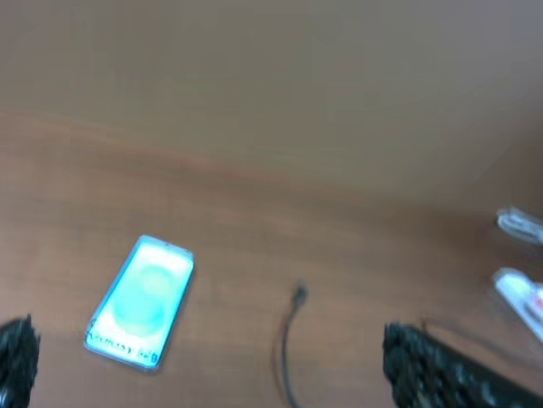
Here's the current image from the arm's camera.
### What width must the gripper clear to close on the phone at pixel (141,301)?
approximately 7.1 centimeters

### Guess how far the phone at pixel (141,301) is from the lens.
approximately 36.5 centimeters

